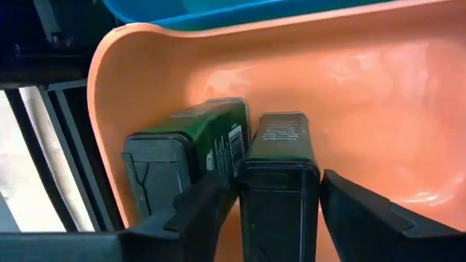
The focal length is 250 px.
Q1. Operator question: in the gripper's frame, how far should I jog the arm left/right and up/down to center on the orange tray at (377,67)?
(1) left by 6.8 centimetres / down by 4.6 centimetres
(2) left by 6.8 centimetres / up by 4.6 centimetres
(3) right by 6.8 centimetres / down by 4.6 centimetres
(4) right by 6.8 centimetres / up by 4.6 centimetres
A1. (4) right by 6.8 centimetres / up by 4.6 centimetres

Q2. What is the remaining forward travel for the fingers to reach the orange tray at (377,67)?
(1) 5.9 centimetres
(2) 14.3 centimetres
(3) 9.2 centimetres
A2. (1) 5.9 centimetres

